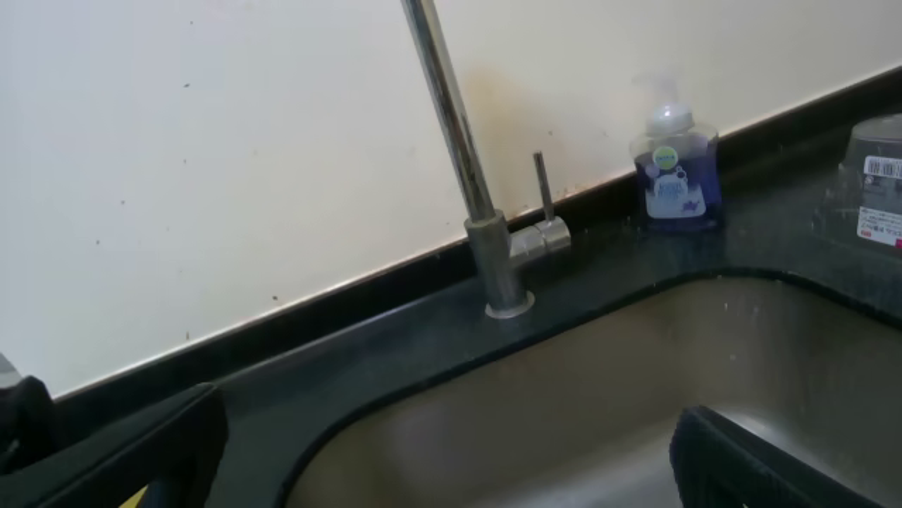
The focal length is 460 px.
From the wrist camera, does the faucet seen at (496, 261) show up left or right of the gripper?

Right.

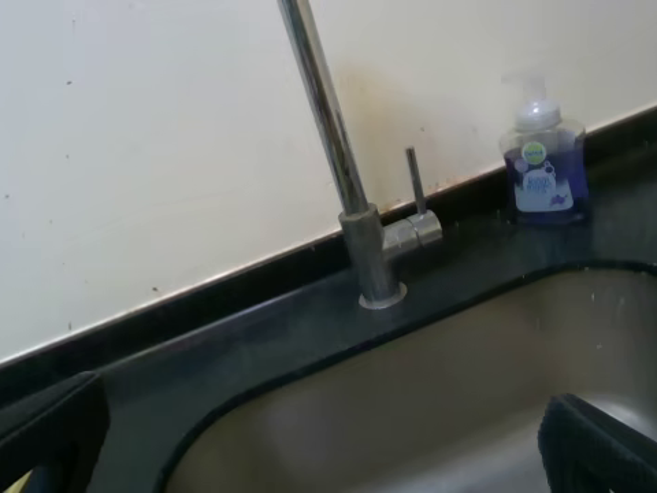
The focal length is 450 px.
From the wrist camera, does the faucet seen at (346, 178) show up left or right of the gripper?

Right.

